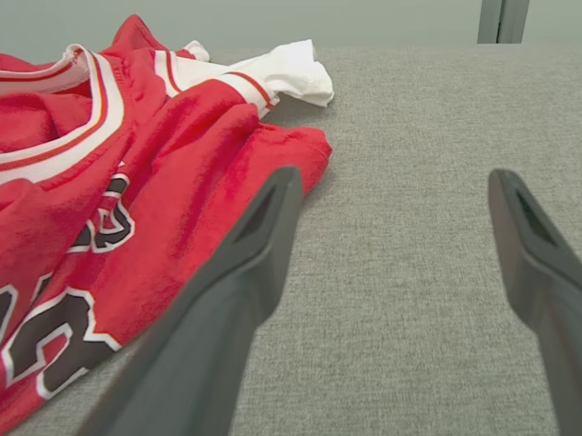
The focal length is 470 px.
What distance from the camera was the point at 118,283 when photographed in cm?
21.6

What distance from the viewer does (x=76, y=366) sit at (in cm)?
20.4

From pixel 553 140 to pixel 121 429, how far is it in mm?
284

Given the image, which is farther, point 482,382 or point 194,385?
point 482,382

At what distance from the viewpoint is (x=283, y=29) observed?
721mm

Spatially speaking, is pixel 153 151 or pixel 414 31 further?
pixel 414 31

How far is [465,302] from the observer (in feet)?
0.656

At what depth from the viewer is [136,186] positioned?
253 mm

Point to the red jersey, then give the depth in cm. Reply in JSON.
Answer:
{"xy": [10, 210], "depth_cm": 19.5}

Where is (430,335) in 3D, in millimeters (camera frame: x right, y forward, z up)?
(58, 194, -49)

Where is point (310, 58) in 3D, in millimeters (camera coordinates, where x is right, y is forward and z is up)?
(14, 350, 124)

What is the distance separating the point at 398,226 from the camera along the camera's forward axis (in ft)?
0.771

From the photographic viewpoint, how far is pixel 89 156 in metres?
0.249

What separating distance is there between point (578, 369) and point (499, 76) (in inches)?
13.08

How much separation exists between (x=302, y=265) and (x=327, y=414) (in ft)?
0.226

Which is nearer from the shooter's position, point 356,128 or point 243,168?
point 243,168

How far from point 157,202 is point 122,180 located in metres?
0.024

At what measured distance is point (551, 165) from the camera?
25.0cm
